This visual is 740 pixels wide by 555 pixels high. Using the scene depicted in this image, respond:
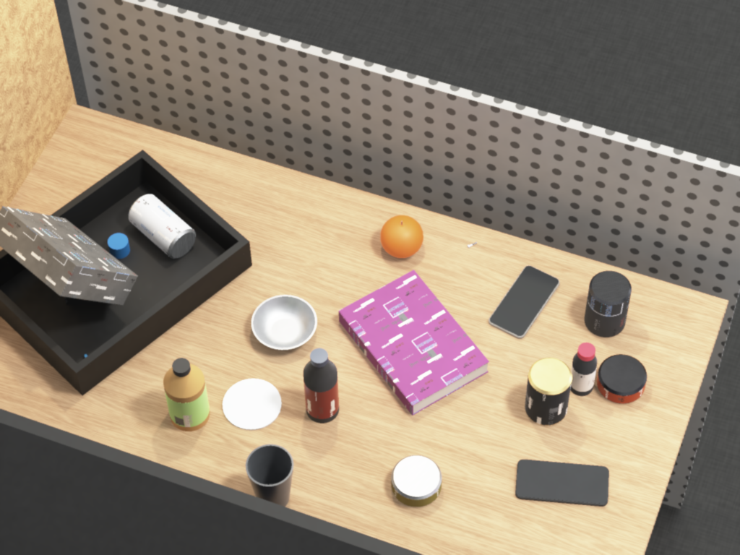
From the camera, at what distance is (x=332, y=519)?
9.962 ft

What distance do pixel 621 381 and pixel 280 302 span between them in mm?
623

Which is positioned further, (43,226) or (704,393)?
(704,393)

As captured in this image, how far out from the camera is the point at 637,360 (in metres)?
3.169

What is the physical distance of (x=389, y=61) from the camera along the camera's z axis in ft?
15.992

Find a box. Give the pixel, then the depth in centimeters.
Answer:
(64, 256), 308.2 centimeters

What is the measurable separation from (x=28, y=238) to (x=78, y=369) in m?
0.243

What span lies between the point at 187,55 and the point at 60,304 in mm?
540

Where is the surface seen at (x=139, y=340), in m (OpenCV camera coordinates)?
(-0.407, 0.112, 3.210)

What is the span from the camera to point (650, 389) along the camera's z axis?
3.175 meters

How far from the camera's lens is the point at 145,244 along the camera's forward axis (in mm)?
3366

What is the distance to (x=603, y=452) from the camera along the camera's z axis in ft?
10.186

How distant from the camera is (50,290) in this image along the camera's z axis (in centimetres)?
331.0

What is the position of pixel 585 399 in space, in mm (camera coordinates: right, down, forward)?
(376, 213, 3165)

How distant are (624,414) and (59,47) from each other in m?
1.261

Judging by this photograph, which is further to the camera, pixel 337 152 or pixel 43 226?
pixel 337 152

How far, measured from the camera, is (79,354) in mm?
3229

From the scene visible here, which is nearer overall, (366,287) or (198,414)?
(198,414)

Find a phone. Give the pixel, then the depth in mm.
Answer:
[562,483], 3062 mm
